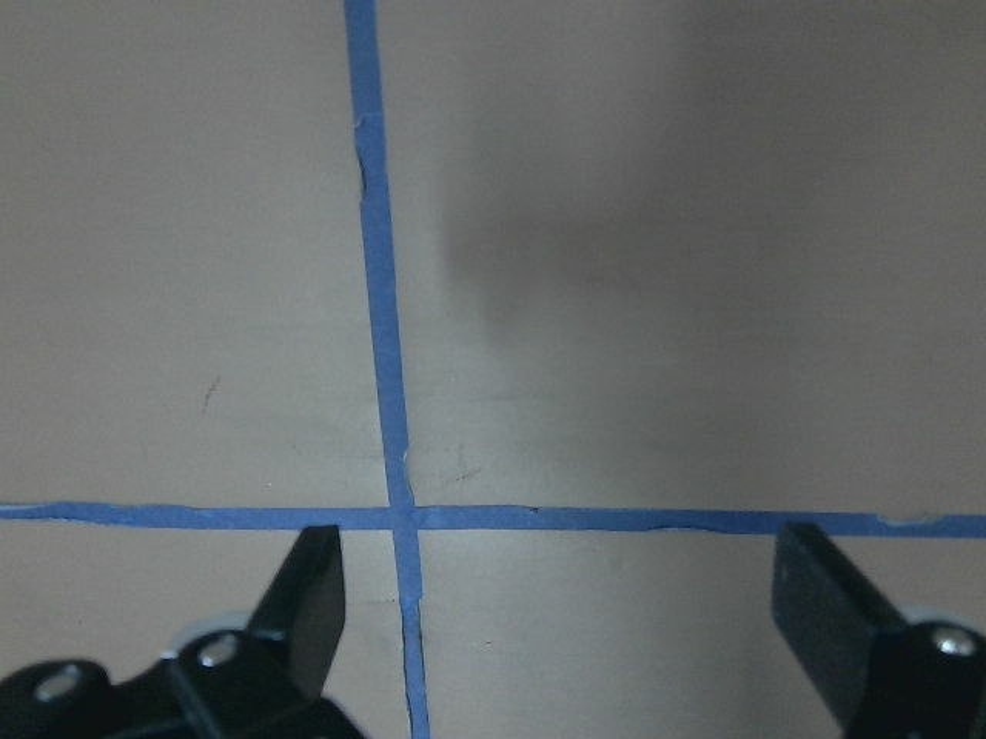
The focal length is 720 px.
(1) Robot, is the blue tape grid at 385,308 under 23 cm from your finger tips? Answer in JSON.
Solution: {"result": true}
